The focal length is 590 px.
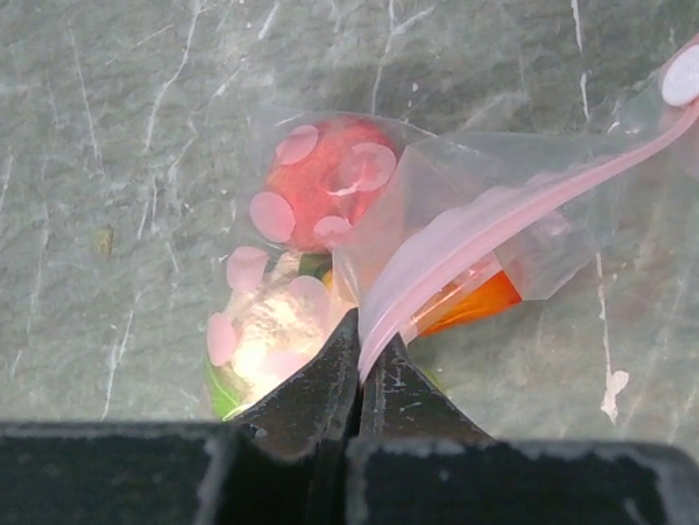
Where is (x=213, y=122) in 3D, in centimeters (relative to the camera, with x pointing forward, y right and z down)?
(38.1, -8.6, -8.9)

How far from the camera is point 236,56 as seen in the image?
374 millimetres

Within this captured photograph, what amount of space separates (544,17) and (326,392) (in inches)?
12.66

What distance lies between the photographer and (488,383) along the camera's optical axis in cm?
36.6

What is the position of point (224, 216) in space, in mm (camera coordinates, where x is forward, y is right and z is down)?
(385, -80, -30)

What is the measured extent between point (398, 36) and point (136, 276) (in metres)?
0.23

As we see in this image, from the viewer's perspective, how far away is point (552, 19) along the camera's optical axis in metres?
0.34

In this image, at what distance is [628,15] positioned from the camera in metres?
0.33

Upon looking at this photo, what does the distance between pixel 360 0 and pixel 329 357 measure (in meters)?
0.30

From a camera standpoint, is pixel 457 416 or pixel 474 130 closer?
pixel 457 416

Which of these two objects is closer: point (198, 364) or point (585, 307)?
point (585, 307)

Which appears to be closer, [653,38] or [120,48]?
[653,38]

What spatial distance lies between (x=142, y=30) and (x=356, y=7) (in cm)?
13.9

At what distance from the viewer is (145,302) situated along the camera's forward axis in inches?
15.76

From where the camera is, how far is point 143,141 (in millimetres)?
390

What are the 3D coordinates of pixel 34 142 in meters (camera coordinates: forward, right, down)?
(0.403, -0.207, -0.080)

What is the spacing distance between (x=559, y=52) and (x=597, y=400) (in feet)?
0.70

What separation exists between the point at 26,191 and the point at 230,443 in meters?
0.43

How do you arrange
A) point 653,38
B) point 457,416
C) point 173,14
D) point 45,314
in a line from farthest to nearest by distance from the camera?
point 45,314 > point 173,14 > point 653,38 > point 457,416

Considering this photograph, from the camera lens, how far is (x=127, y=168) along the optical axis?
394 mm

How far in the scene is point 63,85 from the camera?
1.298 ft

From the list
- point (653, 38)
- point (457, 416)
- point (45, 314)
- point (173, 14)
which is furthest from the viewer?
point (45, 314)

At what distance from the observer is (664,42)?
329 mm
